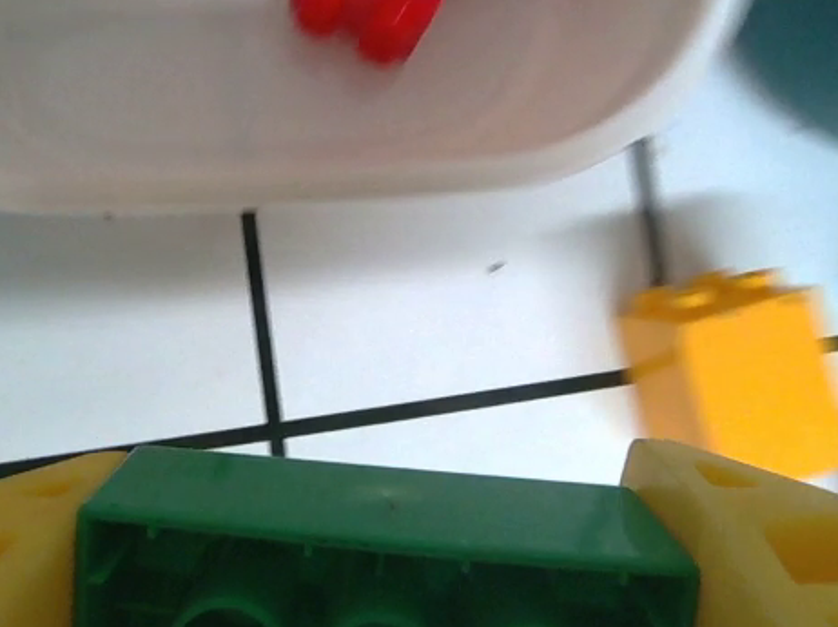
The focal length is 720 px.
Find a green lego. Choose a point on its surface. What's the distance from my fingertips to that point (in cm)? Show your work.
Where the fingertips would meet: pixel (366, 486), depth ≈ 9.4 cm
Green lego: pixel (211, 555), depth ≈ 7.6 cm
Ahead = object depth − fingertip depth = 7.6 − 9.4 = -1.8 cm
Right of the fingertips ≈ -1.7 cm
Down from the fingertips ≈ 0.1 cm
Distance = √(ahead² + right² + down²) = √((-1.8)² + (-1.7)² + 0.1²) = 2.5 cm
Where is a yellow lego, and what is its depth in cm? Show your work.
Position in the image: (731, 376)
Edge pixels: (638, 406), (828, 357)
Size in the image = √((828 − 638)² + (406 − 357)²) = 196 px
Real size ≈ 4.2 cm
Distance from the camera = focal length × real size / size in the image = 720 × 4.2 / 196 = 15.4 cm
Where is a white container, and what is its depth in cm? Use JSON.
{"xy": [35, 20], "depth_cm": 16.8}
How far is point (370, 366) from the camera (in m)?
0.172
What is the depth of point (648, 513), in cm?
8.3
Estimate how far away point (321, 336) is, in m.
0.171
